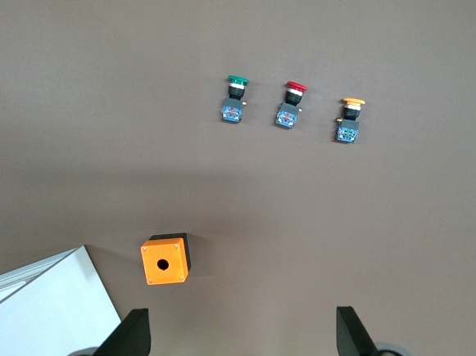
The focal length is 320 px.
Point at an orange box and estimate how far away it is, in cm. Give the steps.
Location: (166, 261)
Edge pixels: (164, 235), (167, 282)
Size in pixels = √((167 - 164)² + (282 - 235)²) = 47 px
Physical size ≈ 9.0 cm
Depth = focal length · physical size / size in pixels = 320 · 9.0 / 47 = 61.3 cm
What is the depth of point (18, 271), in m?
0.597
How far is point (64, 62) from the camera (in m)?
0.562
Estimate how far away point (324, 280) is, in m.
0.658
